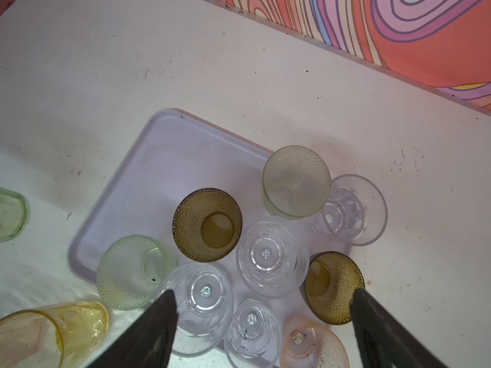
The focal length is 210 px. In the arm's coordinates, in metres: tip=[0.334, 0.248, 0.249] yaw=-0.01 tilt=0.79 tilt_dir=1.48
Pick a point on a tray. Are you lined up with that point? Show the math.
Tray: at (184, 155)
Spot straight below the gripper: (250, 270)
Gap right in the picture ≈ -0.117 m
Gap up in the picture ≈ 0.168 m
Picture right, in the arm's axes = (cos(yaw), sin(yaw)) = (cos(-0.01), sin(-0.01)) = (1.000, -0.010)
Picture up, in the arm's axes = (-sin(yaw), cos(yaw)) = (0.010, 1.000)
Move = gap right · picture right + gap up · picture up = -0.117 · (1.000, -0.010) + 0.168 · (0.010, 1.000) = (-0.115, 0.169) m
New position = tip + move = (0.334, 0.248) + (-0.115, 0.169) = (0.219, 0.417) m
Length of the move = √((-0.115)² + 0.169²) = 0.204 m
Lined up (within 0.02 m)? 0.204 ≥ 0.02, so no
